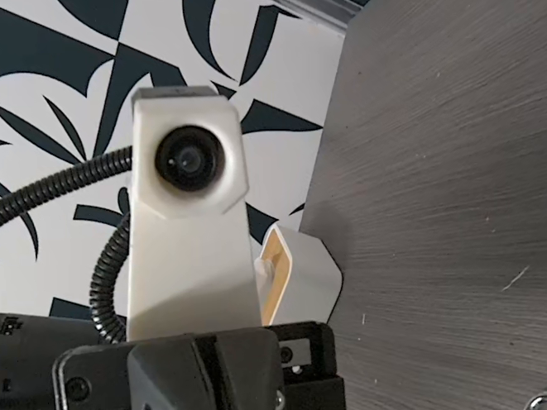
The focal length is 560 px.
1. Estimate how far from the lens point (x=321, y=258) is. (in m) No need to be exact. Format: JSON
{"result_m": 0.61}
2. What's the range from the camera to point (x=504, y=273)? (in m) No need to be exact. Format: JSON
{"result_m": 0.36}
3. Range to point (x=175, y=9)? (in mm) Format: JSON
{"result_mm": 822}
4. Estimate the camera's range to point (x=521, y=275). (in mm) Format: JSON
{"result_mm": 342}
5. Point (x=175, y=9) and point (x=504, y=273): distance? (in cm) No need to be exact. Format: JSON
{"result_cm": 61}
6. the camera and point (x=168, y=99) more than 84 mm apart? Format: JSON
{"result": true}
